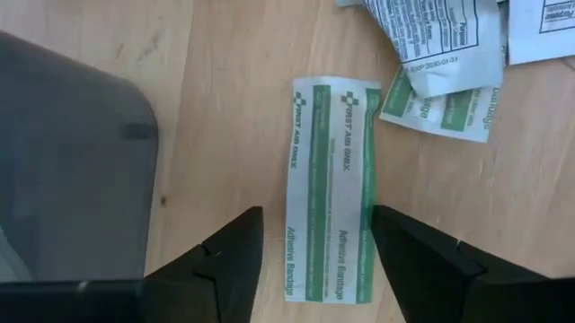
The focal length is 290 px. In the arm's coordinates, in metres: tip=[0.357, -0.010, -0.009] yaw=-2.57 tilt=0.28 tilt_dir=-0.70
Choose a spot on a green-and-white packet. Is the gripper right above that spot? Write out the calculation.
Green-and-white packet: pixel (330, 247)
Going straight down, the gripper lands at: (316, 215)
Offset right in the picture ≈ 0.005 m
Offset up in the picture ≈ -0.011 m
Picture right, in the arm's axes = (cos(yaw), sin(yaw)) = (cos(-2.57), sin(-2.57)) = (-0.841, -0.541)
Picture up, in the arm's axes = (-sin(yaw), cos(yaw)) = (0.541, -0.841)
Move = offset right × picture right + offset up × picture up = 0.005 × (-0.841, -0.541) + (-0.011) × (0.541, -0.841) = (-0.010, 0.007) m
Target = tip + move = (0.357, -0.010) + (-0.010, 0.007) = (0.347, -0.003) m
Distance to move = √((-0.010)² + 0.007²) = 0.012 m
Lined up (within 0.02 m)? 0.012 < 0.02, so yes
